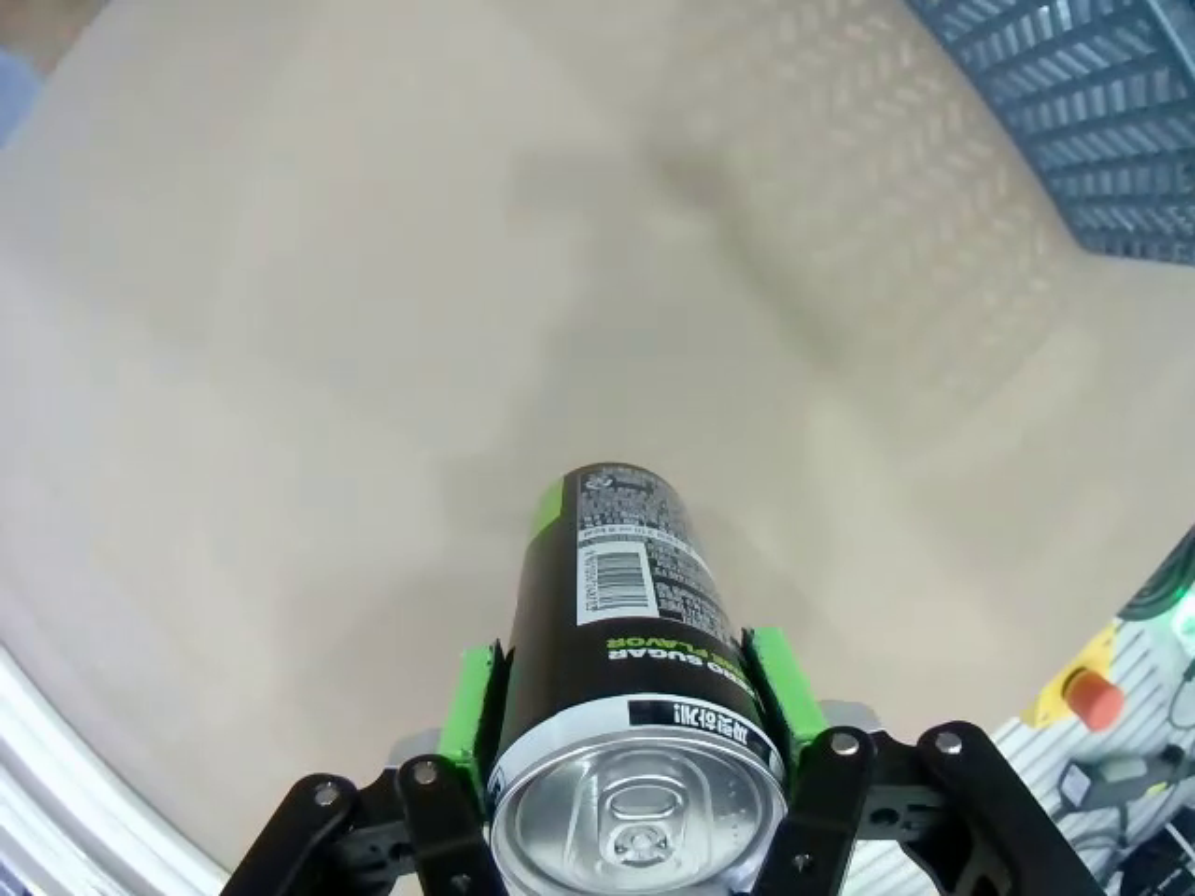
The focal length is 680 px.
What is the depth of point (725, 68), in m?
0.233
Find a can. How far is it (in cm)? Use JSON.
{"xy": [637, 779], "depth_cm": 10.0}
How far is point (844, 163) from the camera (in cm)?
24.3
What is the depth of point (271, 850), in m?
0.079
